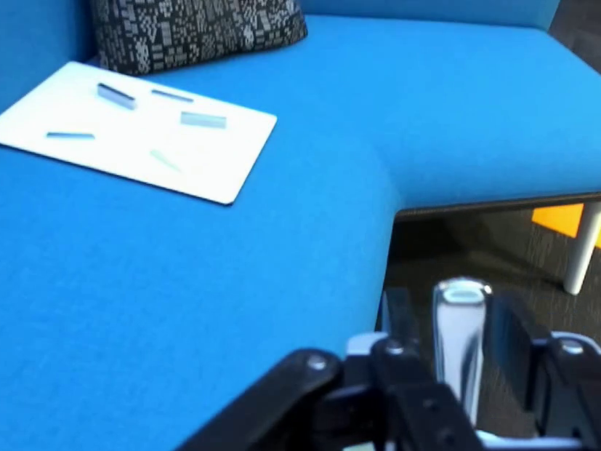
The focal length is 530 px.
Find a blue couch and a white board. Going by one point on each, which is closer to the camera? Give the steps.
Blue couch: at (247, 254), depth: about 57.1 cm
White board: at (175, 156), depth: about 62.8 cm
Compare the depths: 57.1 < 62.8
Answer: blue couch
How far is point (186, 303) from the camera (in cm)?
51.6
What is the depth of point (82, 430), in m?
0.42
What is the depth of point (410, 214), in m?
0.80
